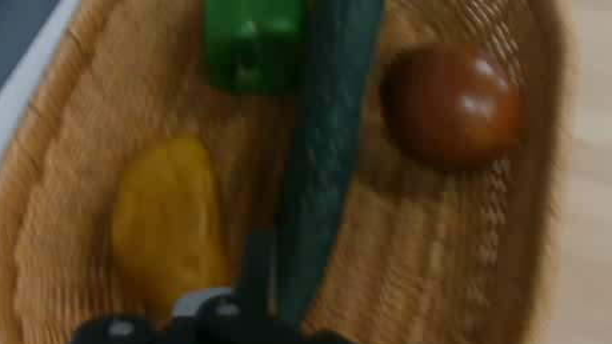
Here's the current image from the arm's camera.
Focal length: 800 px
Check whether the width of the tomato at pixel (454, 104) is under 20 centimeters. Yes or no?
yes
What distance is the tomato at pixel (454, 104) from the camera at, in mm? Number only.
408
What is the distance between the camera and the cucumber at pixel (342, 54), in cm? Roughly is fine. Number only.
41
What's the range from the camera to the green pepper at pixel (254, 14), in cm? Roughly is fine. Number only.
43
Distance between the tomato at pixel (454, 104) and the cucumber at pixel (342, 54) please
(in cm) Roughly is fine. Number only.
6
